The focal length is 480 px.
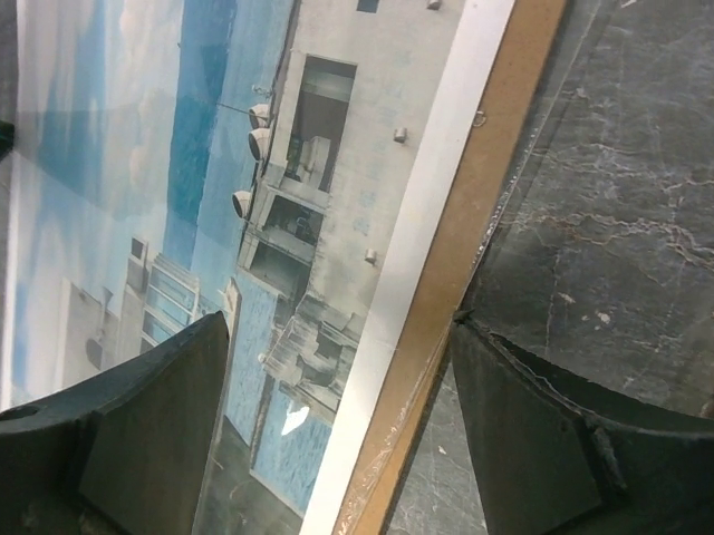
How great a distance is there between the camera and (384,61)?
15.8 cm

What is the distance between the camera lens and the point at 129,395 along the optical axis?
0.082m

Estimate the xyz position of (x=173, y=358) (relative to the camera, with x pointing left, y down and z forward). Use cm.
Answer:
(3.9, 1.9, 10.1)

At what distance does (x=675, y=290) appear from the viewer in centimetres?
12.5

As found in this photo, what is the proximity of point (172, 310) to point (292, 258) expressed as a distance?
8.5 centimetres

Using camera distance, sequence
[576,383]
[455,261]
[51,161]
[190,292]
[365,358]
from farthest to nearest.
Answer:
[51,161] > [190,292] > [365,358] > [455,261] > [576,383]

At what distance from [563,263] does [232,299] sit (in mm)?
136

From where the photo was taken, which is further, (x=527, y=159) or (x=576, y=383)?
(x=527, y=159)

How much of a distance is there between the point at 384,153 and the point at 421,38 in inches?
1.45

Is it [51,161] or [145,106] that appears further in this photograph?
[51,161]

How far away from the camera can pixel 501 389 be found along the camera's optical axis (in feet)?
0.334

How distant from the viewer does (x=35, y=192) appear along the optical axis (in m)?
0.299

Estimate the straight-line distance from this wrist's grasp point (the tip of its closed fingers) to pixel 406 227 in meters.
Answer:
0.040

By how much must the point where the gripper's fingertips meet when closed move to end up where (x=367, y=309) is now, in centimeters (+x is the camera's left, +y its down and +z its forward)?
(-1.0, -0.2, 2.4)

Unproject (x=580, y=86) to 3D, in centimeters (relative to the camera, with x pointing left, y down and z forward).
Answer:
(-6.0, -4.8, 13.0)

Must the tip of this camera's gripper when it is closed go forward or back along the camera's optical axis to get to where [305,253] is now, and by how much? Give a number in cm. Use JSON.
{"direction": "forward", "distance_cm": 3.6}

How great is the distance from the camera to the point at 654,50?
121 mm

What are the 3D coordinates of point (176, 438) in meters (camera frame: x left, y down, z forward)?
(0.038, 0.036, 0.101)

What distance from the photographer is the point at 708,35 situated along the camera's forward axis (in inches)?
4.52

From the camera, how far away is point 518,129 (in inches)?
5.48

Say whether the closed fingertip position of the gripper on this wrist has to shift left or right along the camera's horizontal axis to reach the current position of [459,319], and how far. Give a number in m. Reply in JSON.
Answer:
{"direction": "right", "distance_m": 0.036}

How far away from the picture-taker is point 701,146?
0.387 ft

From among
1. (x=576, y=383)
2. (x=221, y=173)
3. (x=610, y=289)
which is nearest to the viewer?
(x=576, y=383)

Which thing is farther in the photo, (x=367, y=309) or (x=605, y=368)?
(x=367, y=309)

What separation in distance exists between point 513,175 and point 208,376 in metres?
0.103

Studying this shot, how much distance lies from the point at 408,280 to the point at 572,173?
0.195 ft

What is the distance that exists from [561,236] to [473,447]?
0.207 ft
